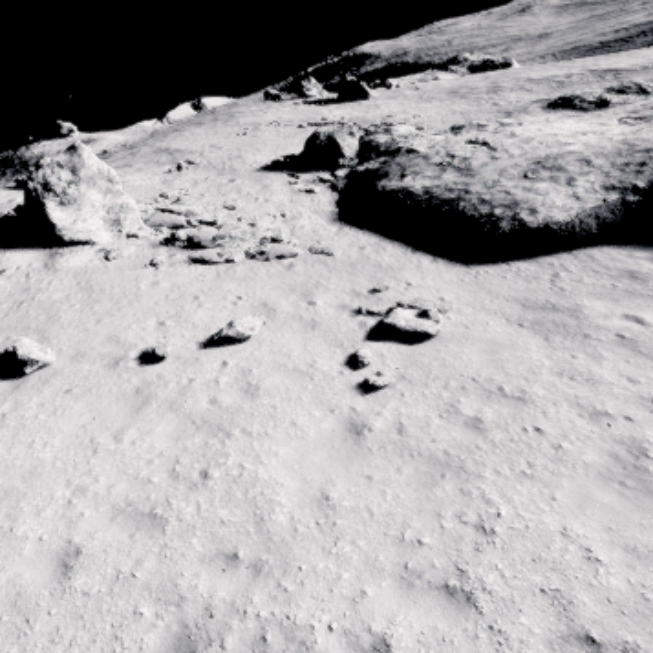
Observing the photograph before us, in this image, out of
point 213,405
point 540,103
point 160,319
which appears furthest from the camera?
point 540,103

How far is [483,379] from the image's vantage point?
10756mm

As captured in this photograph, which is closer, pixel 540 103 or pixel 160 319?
pixel 160 319

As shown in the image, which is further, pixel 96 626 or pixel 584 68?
pixel 584 68

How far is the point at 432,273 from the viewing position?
16494 millimetres

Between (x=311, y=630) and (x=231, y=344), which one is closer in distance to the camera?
(x=311, y=630)

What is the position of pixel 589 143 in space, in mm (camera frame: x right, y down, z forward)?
(10291, -7185, 21382)

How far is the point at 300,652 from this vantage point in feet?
21.2

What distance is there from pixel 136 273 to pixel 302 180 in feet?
41.9

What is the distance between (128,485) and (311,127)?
39258 millimetres

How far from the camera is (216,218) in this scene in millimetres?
21281

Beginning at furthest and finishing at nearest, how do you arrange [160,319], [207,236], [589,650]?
[207,236] → [160,319] → [589,650]

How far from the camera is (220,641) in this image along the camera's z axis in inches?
267

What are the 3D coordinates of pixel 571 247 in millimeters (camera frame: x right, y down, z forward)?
(7448, -2434, 16978)

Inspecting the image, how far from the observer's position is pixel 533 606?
250 inches

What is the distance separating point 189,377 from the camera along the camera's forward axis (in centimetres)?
1201

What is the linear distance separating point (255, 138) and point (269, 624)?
37900 mm

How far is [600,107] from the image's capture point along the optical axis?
102ft

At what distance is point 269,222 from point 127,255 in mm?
5007

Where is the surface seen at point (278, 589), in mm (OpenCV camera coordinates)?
(-513, 3004, 7242)

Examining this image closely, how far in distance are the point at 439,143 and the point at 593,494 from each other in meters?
21.1

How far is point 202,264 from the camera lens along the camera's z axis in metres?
17.9

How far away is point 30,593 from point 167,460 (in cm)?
253
